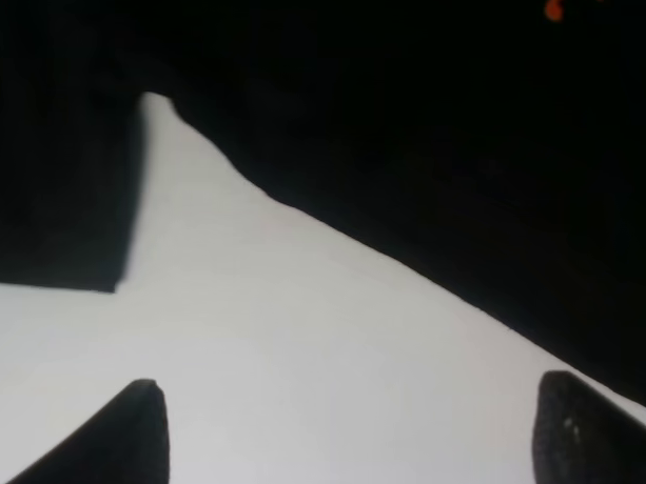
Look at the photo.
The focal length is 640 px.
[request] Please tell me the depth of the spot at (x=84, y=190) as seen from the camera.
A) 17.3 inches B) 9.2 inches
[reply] B) 9.2 inches
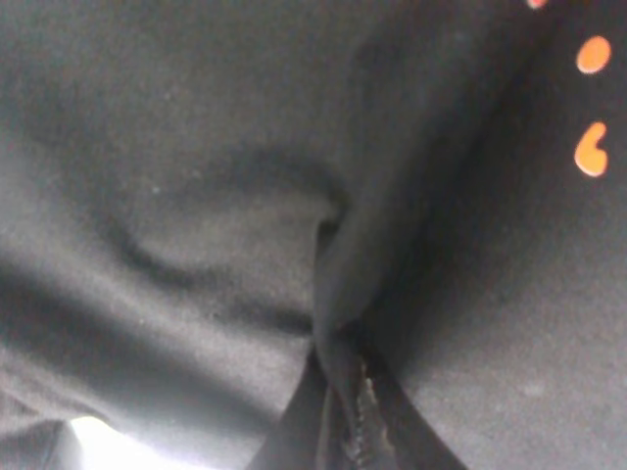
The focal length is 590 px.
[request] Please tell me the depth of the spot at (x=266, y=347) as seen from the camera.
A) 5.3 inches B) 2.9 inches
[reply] A) 5.3 inches
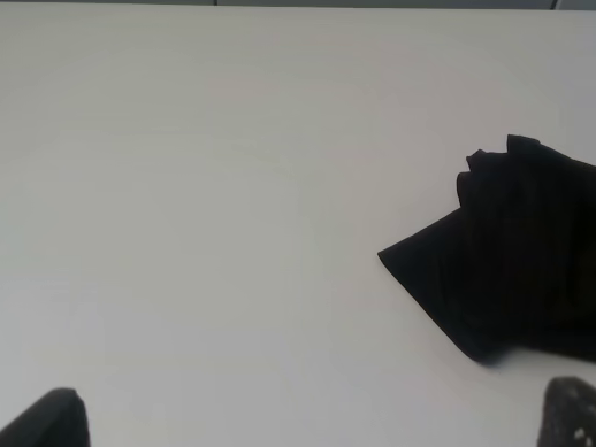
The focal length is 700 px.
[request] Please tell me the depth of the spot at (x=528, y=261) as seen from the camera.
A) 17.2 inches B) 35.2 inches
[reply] A) 17.2 inches
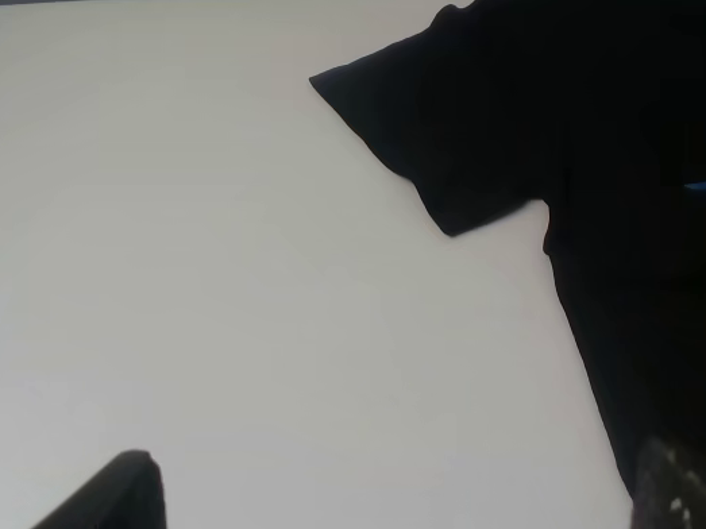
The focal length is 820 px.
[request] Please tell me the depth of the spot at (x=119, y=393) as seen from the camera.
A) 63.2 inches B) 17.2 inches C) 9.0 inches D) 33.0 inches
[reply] B) 17.2 inches
